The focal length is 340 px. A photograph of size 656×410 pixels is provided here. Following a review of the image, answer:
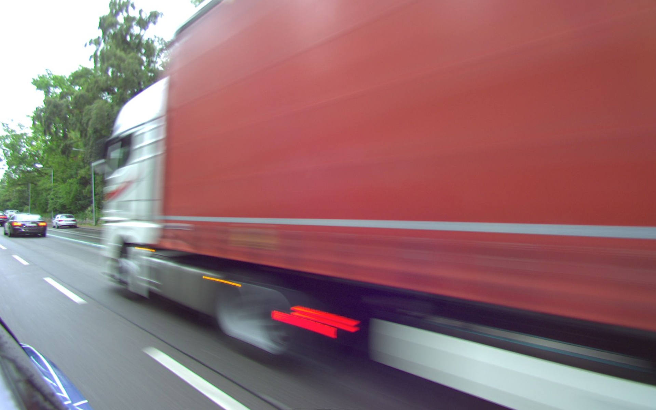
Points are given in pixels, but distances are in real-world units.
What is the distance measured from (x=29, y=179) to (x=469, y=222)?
81.8m

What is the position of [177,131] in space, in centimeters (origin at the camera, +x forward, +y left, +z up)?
(470, 200, 97)

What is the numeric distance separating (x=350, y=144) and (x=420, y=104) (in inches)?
24.0

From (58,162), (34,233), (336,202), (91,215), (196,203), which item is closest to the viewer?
(336,202)

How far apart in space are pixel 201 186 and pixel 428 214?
12.5 feet

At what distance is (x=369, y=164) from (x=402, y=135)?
313 millimetres

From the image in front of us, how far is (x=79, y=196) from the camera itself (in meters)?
43.5

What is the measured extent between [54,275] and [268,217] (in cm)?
764

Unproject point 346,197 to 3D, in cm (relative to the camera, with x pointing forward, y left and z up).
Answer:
(260, -18, 5)

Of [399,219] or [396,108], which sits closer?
[399,219]

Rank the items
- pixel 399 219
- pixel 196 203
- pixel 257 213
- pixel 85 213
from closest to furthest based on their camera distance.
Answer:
pixel 399 219, pixel 257 213, pixel 196 203, pixel 85 213

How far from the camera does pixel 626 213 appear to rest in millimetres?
1483

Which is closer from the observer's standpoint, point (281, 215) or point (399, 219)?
point (399, 219)

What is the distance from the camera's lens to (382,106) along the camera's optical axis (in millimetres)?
2436

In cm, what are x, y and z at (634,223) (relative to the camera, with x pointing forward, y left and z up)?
(145, -132, -8)

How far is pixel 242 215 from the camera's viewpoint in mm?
3391

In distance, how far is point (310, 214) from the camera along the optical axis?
271cm

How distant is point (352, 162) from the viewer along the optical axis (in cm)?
260

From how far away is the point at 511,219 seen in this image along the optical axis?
1.79 m

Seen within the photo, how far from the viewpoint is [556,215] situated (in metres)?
1.67

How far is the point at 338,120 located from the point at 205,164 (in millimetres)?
2999

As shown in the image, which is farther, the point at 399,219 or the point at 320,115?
the point at 320,115

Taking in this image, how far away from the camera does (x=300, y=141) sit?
2.99 metres
